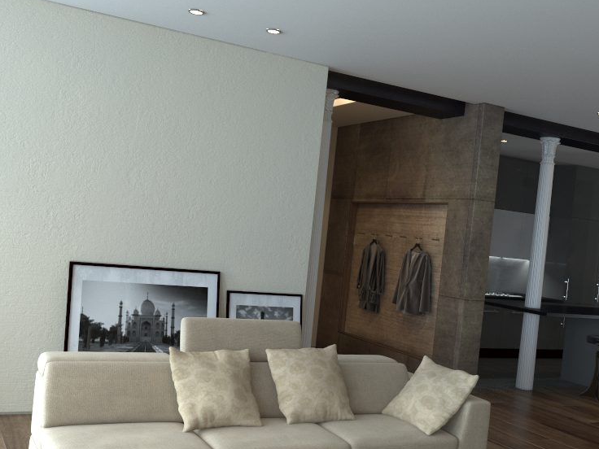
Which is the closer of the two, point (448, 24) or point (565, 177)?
point (448, 24)

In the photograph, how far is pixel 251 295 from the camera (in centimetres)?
606

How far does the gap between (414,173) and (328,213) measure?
1.93m

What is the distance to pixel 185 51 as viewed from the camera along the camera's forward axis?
5766 mm

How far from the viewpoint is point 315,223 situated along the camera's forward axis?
22.3 ft

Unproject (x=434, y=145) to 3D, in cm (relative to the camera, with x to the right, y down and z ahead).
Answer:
(146, -86, 781)

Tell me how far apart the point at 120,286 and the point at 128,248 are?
30 centimetres

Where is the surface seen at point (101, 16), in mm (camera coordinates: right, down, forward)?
(-1471, -1545, 5465)

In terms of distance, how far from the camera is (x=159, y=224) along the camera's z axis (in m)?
5.72

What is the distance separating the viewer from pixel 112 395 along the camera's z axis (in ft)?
12.9

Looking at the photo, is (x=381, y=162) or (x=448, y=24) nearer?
(x=448, y=24)

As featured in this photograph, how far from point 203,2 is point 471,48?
1956mm

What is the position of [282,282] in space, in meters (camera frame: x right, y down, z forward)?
(-0.15, 0.50, 6.21)

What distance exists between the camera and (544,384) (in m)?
8.59

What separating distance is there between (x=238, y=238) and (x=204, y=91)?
4.01ft

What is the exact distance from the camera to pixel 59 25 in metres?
5.33

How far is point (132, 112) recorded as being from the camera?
220 inches

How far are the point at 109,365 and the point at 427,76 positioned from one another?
149 inches

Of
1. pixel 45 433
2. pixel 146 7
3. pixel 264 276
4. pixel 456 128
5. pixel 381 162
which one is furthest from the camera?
pixel 381 162

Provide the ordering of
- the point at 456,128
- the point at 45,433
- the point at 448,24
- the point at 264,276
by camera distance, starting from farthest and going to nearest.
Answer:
the point at 456,128 > the point at 264,276 > the point at 448,24 > the point at 45,433

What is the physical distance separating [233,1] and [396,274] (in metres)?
4.40

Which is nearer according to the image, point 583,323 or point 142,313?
point 142,313

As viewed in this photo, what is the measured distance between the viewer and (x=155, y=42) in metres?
5.65
